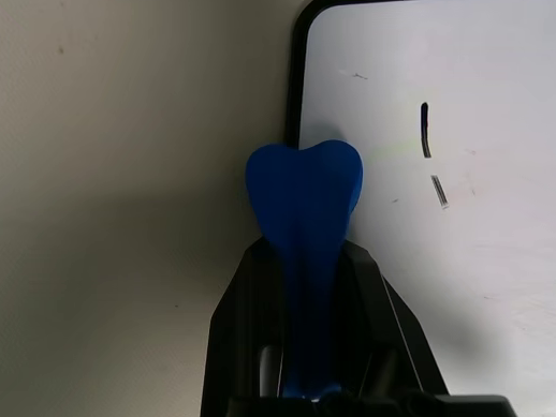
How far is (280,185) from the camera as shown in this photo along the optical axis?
13.3cm

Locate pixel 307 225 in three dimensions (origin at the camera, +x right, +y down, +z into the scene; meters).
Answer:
(0.009, 0.005, 0.127)

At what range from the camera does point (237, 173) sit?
17.8 cm

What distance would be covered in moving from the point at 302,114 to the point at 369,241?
5.6 cm

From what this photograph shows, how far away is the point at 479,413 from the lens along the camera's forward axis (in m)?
0.061

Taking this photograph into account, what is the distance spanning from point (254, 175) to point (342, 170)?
2.8 cm

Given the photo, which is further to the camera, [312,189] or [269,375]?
[312,189]

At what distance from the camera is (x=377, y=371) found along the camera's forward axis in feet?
0.283

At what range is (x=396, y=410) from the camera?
2.43 inches

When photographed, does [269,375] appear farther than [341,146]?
No

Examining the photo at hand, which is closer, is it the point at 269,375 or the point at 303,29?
the point at 269,375

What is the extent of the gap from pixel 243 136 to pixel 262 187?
1.95 inches

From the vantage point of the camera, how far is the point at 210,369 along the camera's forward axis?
0.079 metres

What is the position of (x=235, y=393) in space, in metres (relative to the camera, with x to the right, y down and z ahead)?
(-0.007, 0.033, 0.073)

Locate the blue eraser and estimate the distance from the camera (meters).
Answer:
(304, 194), 0.131 meters

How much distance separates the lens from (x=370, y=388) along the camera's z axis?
8.8 centimetres

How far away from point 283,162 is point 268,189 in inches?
0.40

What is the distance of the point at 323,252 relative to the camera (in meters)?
0.124
